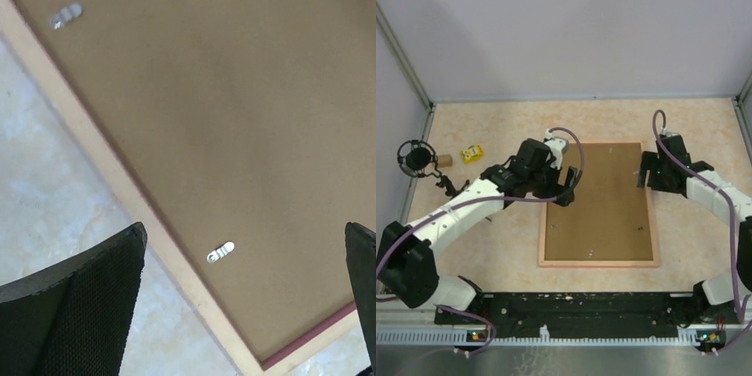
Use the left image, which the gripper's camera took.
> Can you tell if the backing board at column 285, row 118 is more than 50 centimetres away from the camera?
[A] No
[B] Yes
[A] No
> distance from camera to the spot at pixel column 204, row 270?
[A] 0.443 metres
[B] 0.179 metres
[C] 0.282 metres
[C] 0.282 metres
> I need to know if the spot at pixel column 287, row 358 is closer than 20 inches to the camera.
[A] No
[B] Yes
[B] Yes
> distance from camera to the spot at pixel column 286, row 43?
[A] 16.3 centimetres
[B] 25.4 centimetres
[B] 25.4 centimetres
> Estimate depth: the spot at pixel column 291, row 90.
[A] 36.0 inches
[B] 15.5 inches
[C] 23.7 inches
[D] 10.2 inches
[D] 10.2 inches
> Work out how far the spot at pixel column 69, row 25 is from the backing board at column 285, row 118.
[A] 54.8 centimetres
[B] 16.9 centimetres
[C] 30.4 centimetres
[B] 16.9 centimetres
